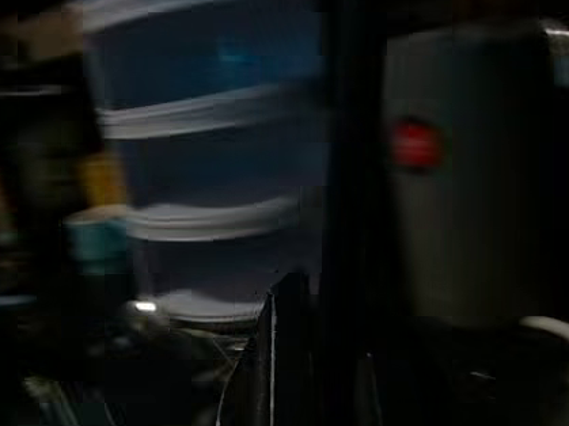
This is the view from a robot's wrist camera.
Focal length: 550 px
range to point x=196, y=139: 51.5 centimeters
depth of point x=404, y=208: 46.2 centimeters
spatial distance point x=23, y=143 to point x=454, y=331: 70.5 centimeters
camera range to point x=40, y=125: 85.2 centimeters
